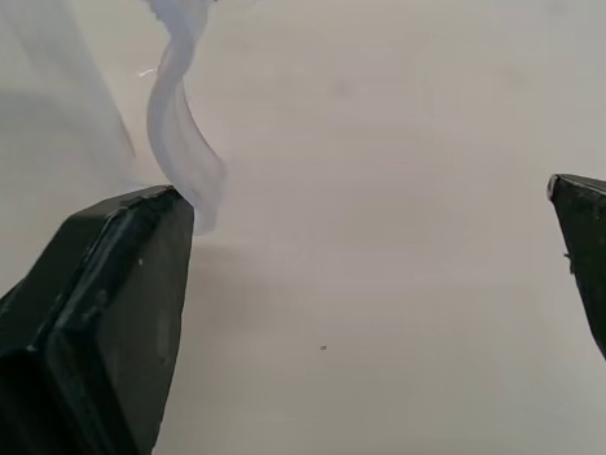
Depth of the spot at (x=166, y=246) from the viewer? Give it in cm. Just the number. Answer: 8.2
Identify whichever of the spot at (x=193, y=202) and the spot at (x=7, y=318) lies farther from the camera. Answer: spot at (x=193, y=202)
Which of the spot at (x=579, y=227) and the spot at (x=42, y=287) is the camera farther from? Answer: spot at (x=579, y=227)
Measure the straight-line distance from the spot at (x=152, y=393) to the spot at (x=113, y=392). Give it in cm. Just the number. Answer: 1.1
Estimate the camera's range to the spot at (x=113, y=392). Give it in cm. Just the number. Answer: 6.3
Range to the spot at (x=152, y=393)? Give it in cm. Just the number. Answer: 7.4
